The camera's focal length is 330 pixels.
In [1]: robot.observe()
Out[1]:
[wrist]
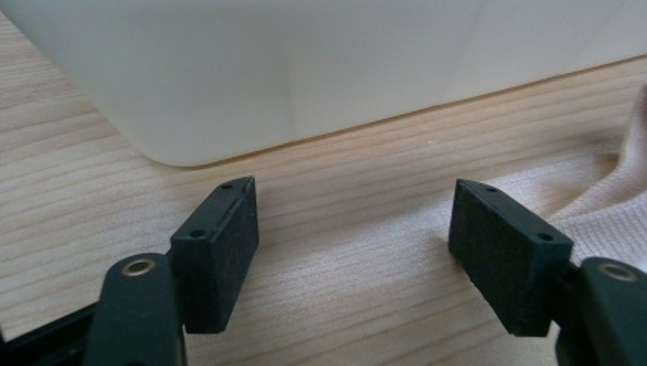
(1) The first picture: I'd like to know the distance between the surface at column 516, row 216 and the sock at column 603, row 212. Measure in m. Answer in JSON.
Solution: {"value_m": 0.060}
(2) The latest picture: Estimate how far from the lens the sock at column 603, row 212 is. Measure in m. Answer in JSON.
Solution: {"value_m": 0.106}
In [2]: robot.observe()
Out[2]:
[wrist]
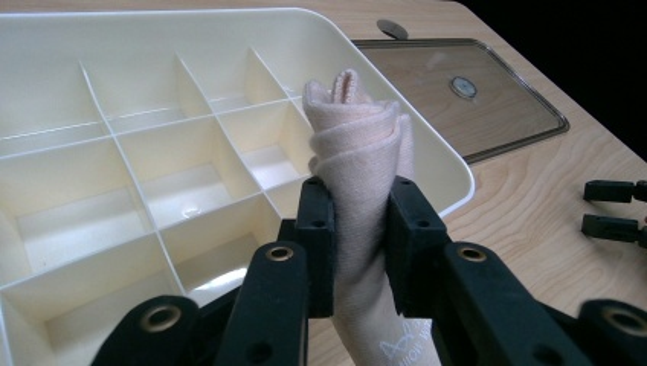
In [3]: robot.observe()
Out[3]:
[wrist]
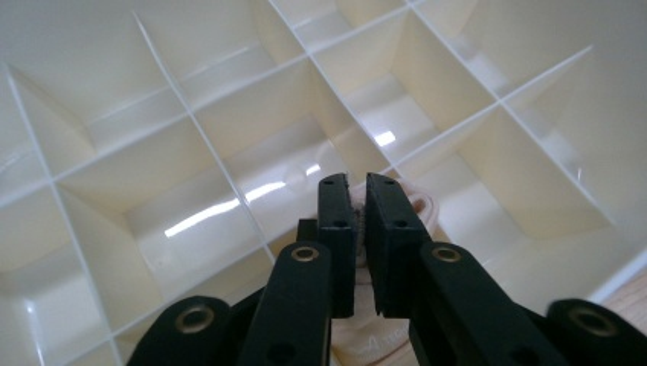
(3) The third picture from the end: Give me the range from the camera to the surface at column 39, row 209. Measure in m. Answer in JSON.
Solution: {"value_m": 0.111}
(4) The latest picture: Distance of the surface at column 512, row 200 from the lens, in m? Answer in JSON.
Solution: {"value_m": 0.164}
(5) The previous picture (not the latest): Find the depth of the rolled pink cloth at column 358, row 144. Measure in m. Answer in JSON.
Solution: {"value_m": 0.085}
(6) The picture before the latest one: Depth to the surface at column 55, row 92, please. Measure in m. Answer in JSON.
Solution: {"value_m": 0.202}
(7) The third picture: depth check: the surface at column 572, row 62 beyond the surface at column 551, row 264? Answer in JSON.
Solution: {"value": true}
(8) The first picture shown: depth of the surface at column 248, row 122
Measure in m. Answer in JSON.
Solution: {"value_m": 0.102}
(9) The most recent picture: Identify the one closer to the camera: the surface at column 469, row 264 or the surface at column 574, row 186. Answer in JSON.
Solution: {"value": "surface at column 469, row 264"}
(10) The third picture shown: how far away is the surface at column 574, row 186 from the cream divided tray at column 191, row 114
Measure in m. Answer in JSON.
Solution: {"value_m": 0.155}
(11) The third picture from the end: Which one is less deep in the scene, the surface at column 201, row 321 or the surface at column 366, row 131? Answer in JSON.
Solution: {"value": "surface at column 201, row 321"}
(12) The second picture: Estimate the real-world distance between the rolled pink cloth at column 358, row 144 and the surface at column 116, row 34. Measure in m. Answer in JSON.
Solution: {"value_m": 0.193}
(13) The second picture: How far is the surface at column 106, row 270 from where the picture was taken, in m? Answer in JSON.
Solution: {"value_m": 0.154}
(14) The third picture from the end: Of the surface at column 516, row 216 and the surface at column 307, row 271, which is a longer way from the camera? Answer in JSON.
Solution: {"value": "surface at column 307, row 271"}
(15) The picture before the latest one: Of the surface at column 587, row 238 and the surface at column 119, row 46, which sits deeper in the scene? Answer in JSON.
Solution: {"value": "surface at column 587, row 238"}
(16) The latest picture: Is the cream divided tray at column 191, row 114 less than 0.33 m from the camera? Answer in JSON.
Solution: {"value": true}
